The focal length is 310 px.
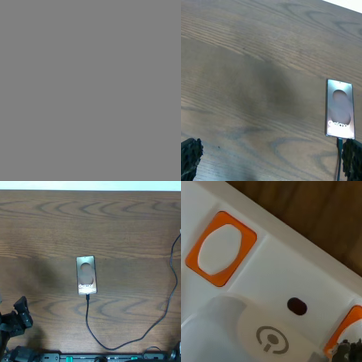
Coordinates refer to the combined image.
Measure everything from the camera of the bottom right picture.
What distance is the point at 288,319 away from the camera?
0.339 ft

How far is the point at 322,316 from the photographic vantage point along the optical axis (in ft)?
0.332

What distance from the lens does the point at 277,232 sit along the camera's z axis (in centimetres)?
10.6

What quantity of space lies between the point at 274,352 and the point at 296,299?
2.3cm

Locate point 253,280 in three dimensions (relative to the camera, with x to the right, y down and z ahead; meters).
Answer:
(-0.005, 0.003, 0.105)

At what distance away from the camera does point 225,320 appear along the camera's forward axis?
0.289 ft

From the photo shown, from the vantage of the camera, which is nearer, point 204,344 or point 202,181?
point 204,344

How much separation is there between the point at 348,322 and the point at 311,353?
1.8 cm

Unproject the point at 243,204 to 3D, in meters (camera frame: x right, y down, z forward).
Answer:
(-0.009, -0.024, 0.111)

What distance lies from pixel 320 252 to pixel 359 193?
0.026 metres

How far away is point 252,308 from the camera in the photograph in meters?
0.098

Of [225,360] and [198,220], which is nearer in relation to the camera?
[225,360]

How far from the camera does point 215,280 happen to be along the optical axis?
0.352ft

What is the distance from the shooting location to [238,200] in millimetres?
111

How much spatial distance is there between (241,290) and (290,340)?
0.025 meters

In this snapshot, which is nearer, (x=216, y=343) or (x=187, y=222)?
(x=216, y=343)

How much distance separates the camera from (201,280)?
109mm
